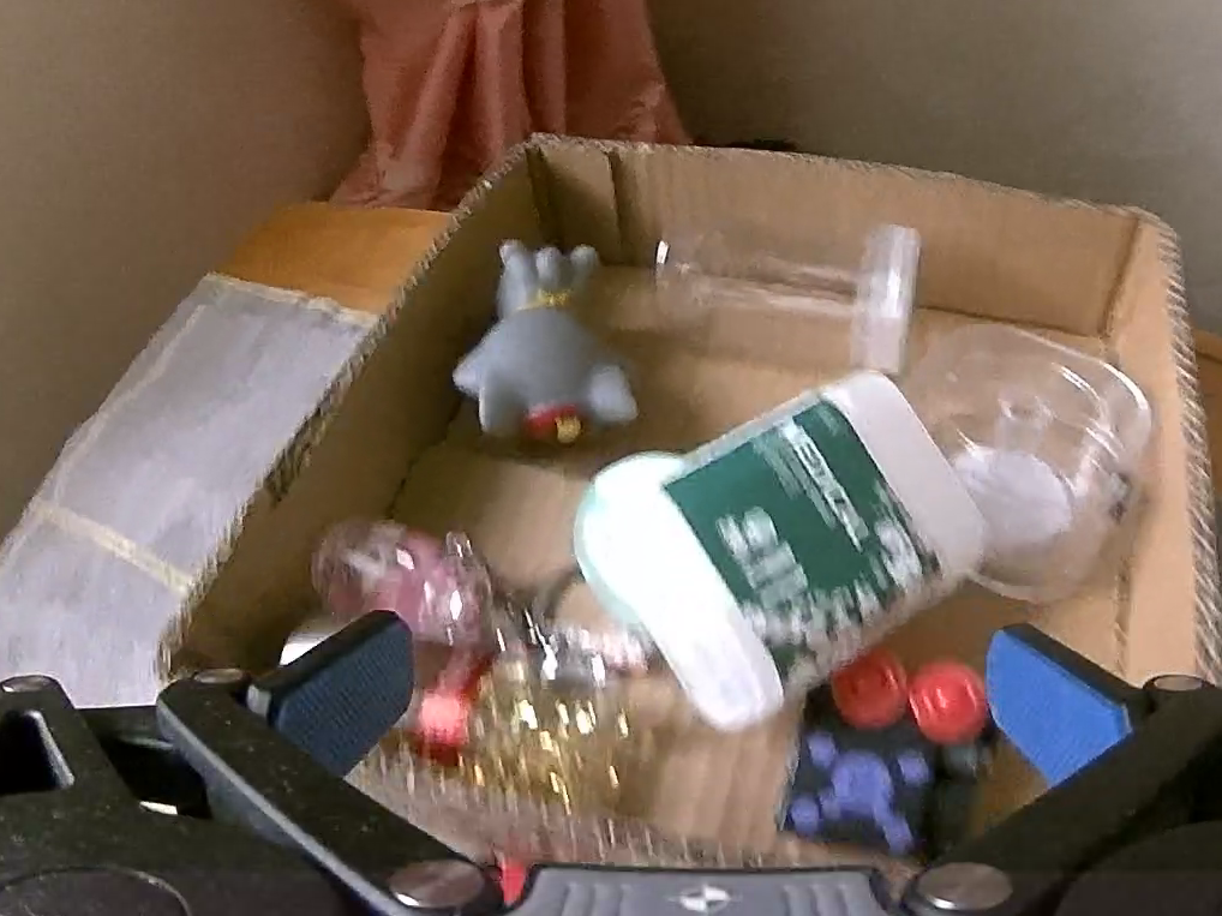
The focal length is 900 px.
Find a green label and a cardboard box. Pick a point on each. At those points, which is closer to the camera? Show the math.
Green label: pixel (791, 513), depth ≈ 21.4 cm
Cardboard box: pixel (390, 442), depth ≈ 28.7 cm
Depths: 21.4 < 28.7
Closer to the camera: green label
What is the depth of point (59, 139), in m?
0.456
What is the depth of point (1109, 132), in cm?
76.6
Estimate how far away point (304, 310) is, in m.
0.386
